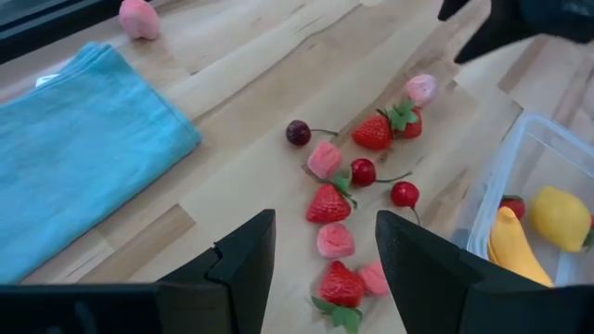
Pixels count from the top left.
Input: Would a 0.2 m advance of the TCP along its approach vector fall short of the strawberry at pixel column 329, row 210?
Output: no
Input: Along the approach direction, how far must the gripper still advance to reach the cloth at pixel column 96, row 135, in m? A rough figure will do.
Output: 0.13
Input: Estimate the left/right move needed to align the gripper with the cloth at pixel column 96, row 135. Report lengths in m. A rough figure will do. Count right as positive.
Output: -0.17
